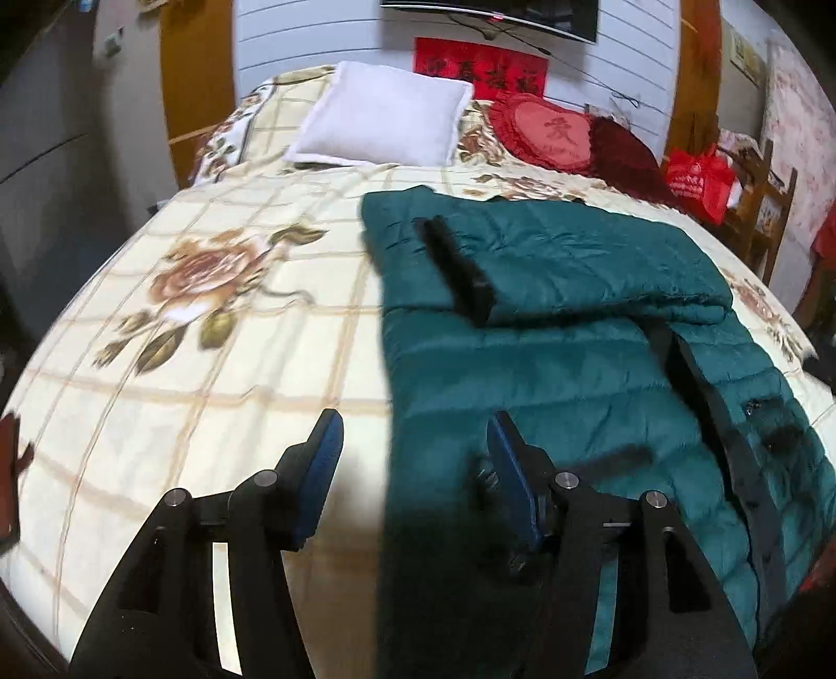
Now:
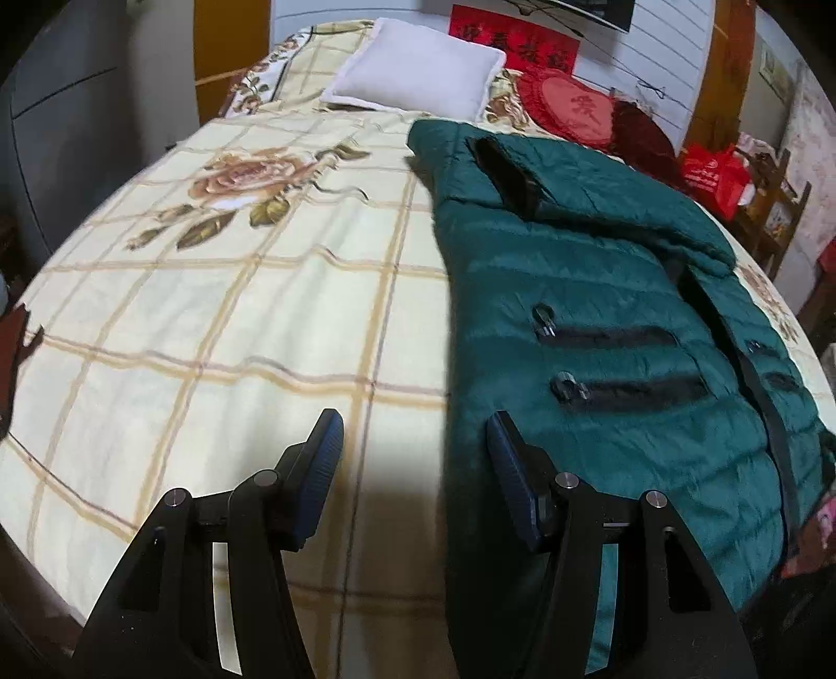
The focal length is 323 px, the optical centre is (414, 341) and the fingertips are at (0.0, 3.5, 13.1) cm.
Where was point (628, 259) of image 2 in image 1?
[602, 350]
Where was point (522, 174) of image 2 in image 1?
[470, 274]
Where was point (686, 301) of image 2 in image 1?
[672, 385]
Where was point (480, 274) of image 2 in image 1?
[417, 421]
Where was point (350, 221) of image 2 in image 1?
[293, 340]
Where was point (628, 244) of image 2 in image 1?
[605, 324]
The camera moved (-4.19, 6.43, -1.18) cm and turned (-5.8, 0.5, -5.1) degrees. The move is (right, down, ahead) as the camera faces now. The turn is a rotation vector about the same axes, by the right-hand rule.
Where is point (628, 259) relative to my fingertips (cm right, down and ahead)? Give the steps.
Same point in image 1: (602, 350)
Lens distortion: too large to triangulate
Estimated depth ~ 21.5 cm
Right of the camera ~ 17.5 cm
Down from the camera ~ -6.7 cm
Offset = (right, down, depth) - fingertips = (17.5, -6.7, 21.5) - (0.0, 3.5, 13.1) = (17.5, -10.2, 8.4) cm
If I closed now, would that point be between the fingertips? no
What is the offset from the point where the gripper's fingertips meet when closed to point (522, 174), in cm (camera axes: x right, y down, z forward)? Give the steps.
Same point in image 1: (470, 274)
Lens distortion: too large to triangulate
Estimated depth ~ 21.0 cm
Right of the camera ~ 8.1 cm
Down from the camera ~ -12.6 cm
Offset = (right, down, depth) - fingertips = (8.1, -12.6, 21.0) - (0.0, 3.5, 13.1) = (8.1, -16.1, 7.9) cm
If I closed now, would that point be between the fingertips? no
